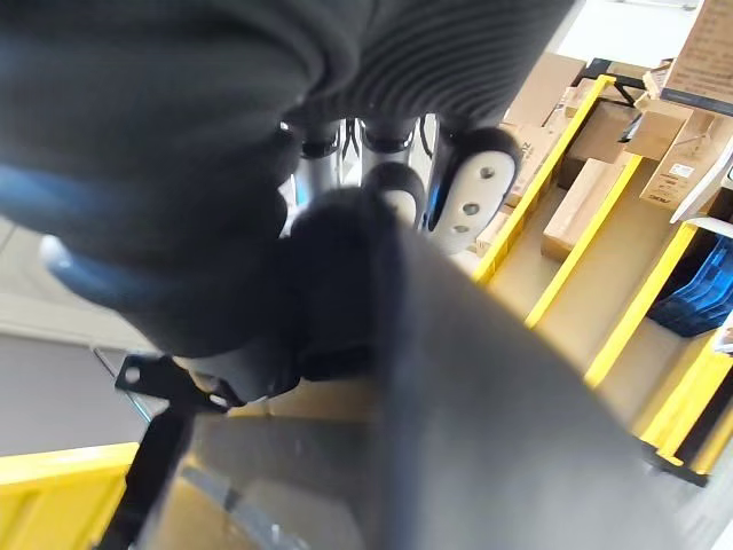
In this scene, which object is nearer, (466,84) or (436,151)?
(466,84)

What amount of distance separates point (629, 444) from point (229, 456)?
0.484ft

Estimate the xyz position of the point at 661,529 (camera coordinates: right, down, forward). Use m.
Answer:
(0.059, 0.046, 0.064)

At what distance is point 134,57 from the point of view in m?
0.04

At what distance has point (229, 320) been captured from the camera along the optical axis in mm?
73

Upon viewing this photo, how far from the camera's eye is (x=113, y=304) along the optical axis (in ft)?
0.22

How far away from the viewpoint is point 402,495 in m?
0.06

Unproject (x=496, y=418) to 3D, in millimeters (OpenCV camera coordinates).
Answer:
(27, 25, 67)

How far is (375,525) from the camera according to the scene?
0.200 feet

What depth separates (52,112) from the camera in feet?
0.14

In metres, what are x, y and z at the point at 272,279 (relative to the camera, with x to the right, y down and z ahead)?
(-0.017, -0.002, 0.072)

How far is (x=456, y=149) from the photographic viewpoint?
0.266 feet

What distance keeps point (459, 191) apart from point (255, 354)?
0.07 m

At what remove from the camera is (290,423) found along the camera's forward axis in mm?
111

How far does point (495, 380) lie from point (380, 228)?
0.127 feet

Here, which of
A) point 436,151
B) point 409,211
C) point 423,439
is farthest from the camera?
point 409,211

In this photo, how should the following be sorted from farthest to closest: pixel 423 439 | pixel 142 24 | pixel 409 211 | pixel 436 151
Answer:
pixel 409 211 → pixel 436 151 → pixel 423 439 → pixel 142 24

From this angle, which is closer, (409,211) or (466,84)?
(466,84)

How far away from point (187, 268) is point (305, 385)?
0.05 m

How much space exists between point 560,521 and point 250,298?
0.07 metres

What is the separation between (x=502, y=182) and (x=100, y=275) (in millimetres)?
93

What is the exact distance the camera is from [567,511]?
0.06m

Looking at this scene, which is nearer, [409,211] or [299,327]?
[299,327]
